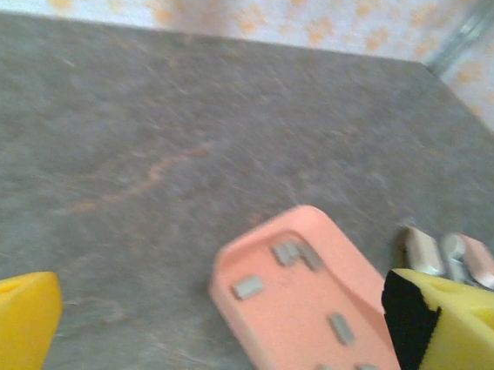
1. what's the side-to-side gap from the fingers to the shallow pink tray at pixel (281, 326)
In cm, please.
Right 5.2 cm.
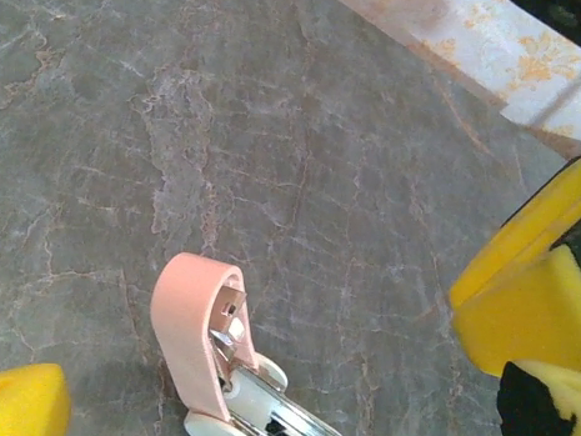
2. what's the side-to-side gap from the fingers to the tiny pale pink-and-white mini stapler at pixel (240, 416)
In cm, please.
Left 1.3 cm.
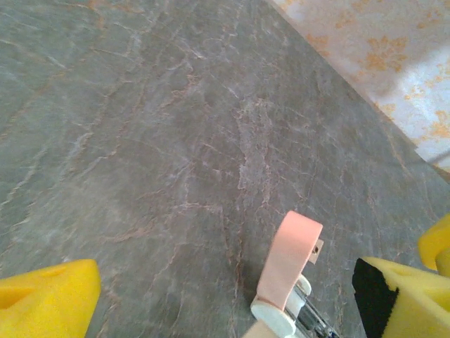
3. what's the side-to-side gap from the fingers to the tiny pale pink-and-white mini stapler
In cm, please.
Right 3.1 cm.
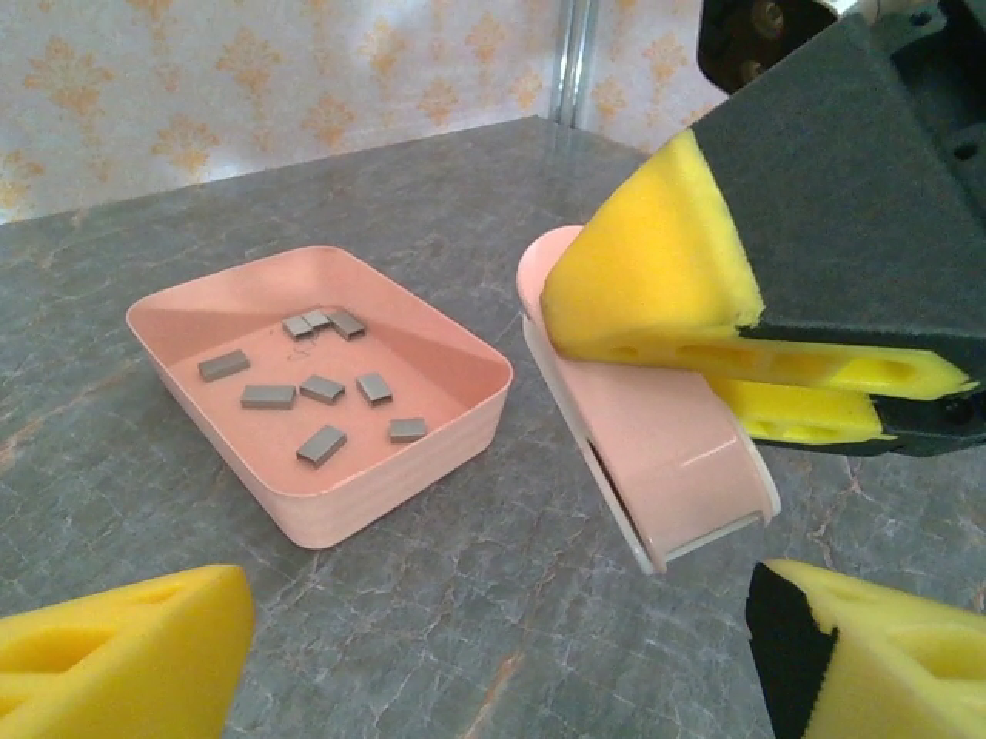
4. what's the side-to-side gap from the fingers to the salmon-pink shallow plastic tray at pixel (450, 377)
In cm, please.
Left 2.4 cm.
